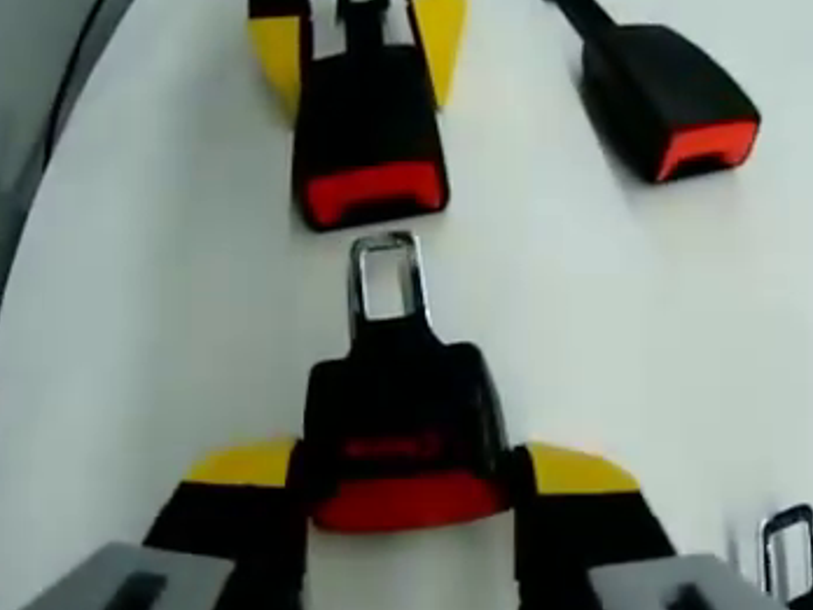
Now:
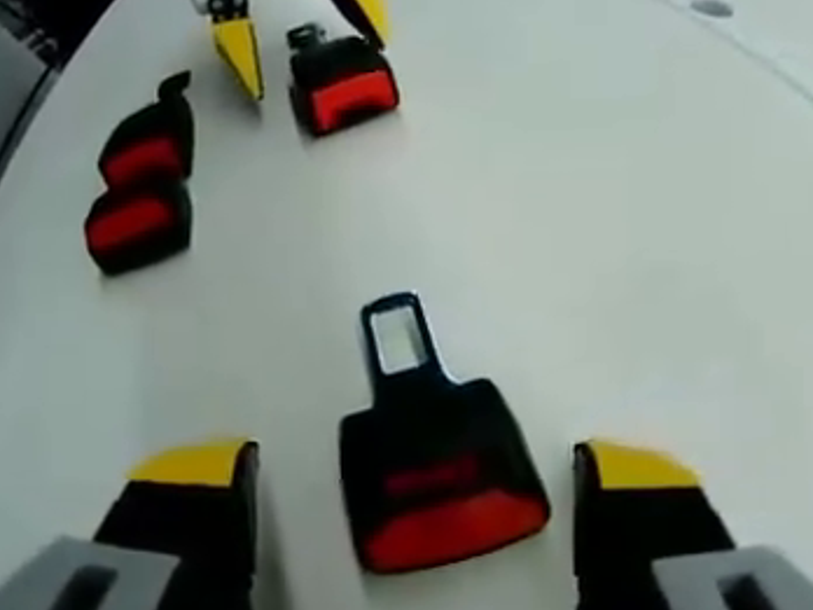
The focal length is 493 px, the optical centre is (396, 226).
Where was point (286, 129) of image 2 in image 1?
[576, 139]
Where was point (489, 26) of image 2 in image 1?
[780, 46]
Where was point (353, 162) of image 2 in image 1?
[691, 237]
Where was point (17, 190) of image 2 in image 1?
[101, 119]
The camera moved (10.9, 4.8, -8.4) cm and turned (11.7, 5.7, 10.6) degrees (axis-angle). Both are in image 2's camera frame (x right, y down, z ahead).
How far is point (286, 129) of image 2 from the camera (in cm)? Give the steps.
Same point in image 1: (576, 139)
Lens distortion: too large to triangulate
Estimated depth ~ 26.9 cm
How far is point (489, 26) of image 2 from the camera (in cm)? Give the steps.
Same point in image 1: (780, 46)
Lens distortion: too large to triangulate
Estimated depth ~ 32.1 cm
